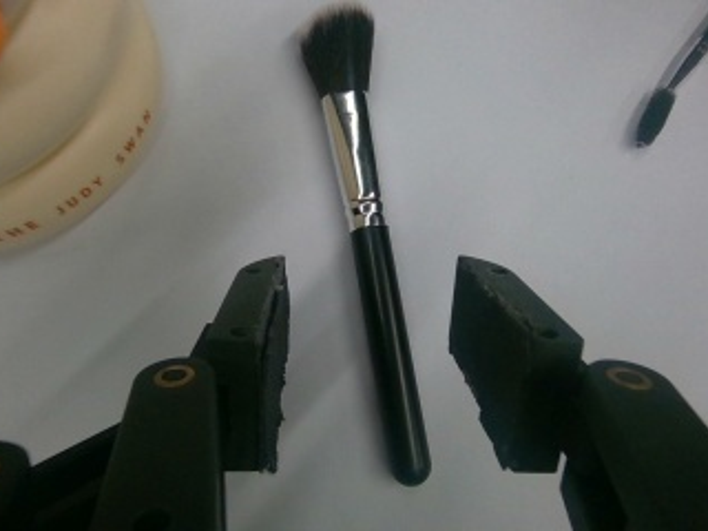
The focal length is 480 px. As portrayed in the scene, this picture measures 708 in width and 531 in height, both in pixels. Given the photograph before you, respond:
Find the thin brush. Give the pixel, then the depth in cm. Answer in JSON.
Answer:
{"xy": [680, 71], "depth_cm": 19.0}

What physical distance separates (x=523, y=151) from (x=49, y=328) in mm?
164

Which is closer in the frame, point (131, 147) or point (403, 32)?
point (131, 147)

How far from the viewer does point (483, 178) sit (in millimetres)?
168

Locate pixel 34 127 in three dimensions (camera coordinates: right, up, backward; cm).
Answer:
(-6.7, 2.9, -9.6)

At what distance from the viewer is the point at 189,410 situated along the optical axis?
6.1 cm

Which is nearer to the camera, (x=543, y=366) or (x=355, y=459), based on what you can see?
(x=543, y=366)

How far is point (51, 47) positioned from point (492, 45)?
147 millimetres

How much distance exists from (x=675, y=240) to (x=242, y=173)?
0.503 ft

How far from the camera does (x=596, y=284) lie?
16.7cm

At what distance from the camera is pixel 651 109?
0.177 meters

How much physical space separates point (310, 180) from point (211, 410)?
0.354ft

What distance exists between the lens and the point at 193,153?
0.504 ft

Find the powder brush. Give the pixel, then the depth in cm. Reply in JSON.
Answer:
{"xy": [375, 266], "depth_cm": 14.6}

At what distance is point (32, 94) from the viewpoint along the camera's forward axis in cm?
9.1

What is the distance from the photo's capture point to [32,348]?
13.4cm

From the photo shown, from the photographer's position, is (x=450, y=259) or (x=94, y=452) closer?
(x=94, y=452)

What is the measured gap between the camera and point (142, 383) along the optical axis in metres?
0.065

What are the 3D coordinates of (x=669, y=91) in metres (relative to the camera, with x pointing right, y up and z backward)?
(0.115, 0.064, -0.180)
